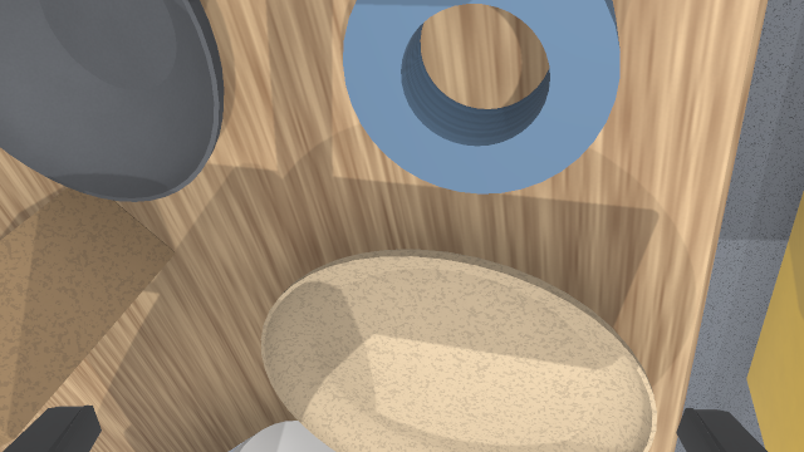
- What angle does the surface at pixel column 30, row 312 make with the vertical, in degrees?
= 0
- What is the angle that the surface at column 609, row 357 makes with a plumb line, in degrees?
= 64
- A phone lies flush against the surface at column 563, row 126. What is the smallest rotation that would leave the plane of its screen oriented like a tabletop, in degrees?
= 0
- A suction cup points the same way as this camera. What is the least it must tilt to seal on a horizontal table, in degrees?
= 41
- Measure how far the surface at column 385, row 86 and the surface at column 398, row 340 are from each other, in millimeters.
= 108
